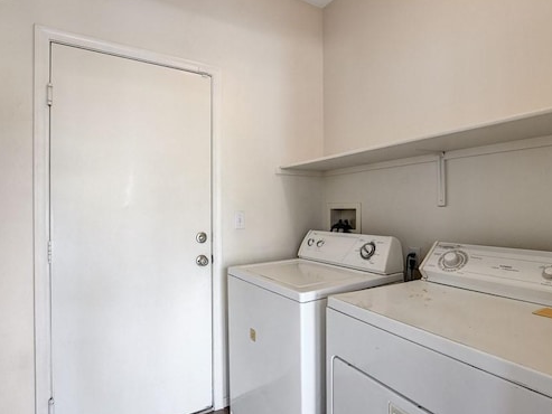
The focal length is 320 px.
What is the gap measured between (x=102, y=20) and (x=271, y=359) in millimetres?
1872

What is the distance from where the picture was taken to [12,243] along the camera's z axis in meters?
1.44

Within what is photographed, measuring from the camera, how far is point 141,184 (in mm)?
1723

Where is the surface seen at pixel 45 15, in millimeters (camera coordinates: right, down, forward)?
(-1084, -902, 1529)

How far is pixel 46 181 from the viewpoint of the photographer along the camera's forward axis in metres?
1.51

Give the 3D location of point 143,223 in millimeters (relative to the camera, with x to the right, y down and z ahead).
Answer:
(-716, 90, 1722)

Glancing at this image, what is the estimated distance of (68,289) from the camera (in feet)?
5.08

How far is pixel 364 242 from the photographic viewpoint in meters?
1.70

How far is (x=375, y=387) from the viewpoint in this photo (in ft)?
3.14

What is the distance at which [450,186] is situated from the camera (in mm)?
1562

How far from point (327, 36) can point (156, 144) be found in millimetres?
1506

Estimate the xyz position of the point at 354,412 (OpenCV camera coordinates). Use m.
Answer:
(0.26, 0.69, 1.04)

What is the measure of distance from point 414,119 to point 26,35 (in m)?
1.95

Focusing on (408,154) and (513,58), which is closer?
(513,58)

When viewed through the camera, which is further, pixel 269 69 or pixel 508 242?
pixel 269 69

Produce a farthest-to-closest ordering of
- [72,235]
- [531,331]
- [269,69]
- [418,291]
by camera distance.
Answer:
[269,69], [72,235], [418,291], [531,331]

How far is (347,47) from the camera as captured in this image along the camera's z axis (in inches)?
85.6

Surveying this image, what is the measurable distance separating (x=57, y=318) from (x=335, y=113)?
206 cm

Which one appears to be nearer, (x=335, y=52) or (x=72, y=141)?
(x=72, y=141)

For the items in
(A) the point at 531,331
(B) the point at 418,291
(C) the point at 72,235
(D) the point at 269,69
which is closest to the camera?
(A) the point at 531,331

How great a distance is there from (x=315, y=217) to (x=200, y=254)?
88cm

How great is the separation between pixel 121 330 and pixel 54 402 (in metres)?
0.41

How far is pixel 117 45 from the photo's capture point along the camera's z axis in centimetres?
168
